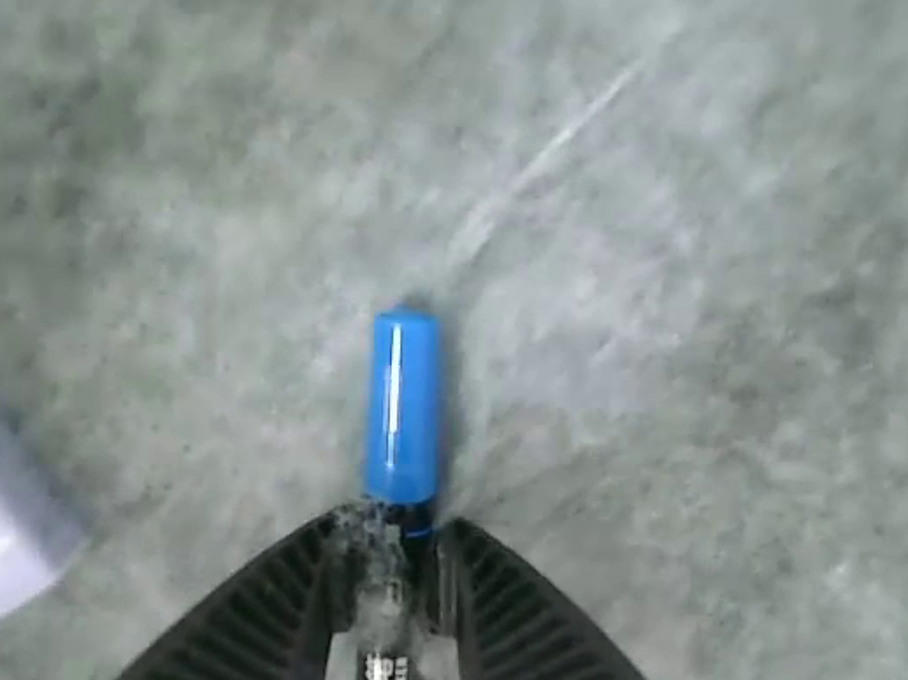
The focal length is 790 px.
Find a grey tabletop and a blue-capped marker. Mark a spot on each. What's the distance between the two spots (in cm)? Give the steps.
Grey tabletop: at (712, 250), depth: about 13.2 cm
Blue-capped marker: at (404, 410), depth: about 12.9 cm
Difference across the image: about 5.8 cm
Depth difference = 13.2 - 12.9 = 0.3 cm
Distance = sqrt(difference across the image^2 + depth difference^2) = sqrt(5.8^2 + 0.3^2) = 5.8 cm
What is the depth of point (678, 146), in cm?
12.9
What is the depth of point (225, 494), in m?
0.139
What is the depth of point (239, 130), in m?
0.127
